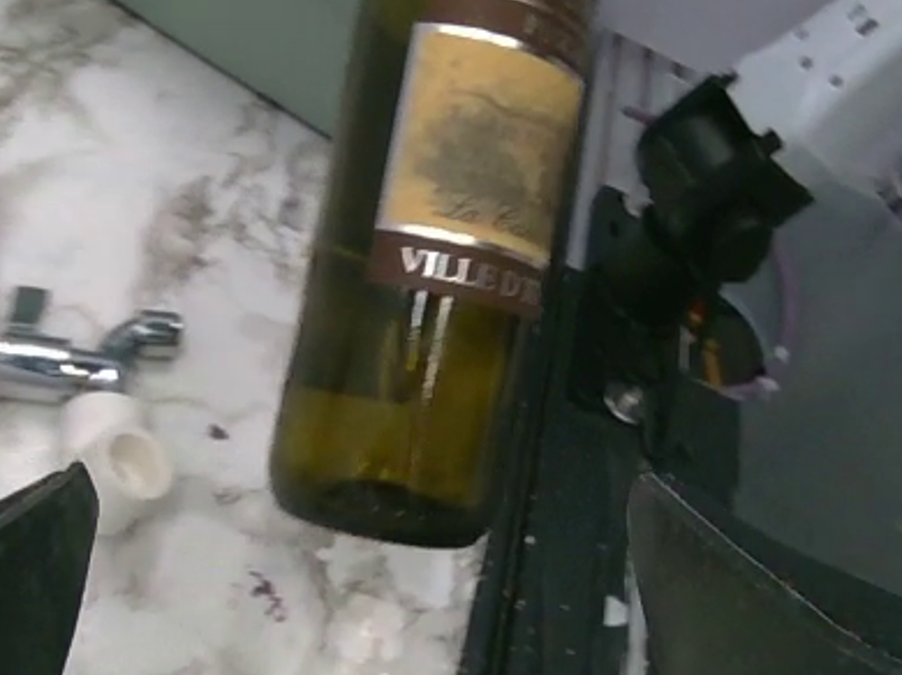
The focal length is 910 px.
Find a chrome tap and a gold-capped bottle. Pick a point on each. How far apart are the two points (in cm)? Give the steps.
Chrome tap: at (40, 368), depth ≈ 38.8 cm
Gold-capped bottle: at (463, 93), depth ≈ 25.1 cm
Gap in the image plane ≈ 18.7 cm
Depth gap = 38.8 − 25.1 = 13.7 cm
Total distance = √(gap in the image plane² + depth gap²) = √(18.7² + 13.7²) = 23.2 cm
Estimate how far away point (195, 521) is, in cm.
39.9
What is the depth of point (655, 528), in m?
0.137
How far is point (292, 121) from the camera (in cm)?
57.2
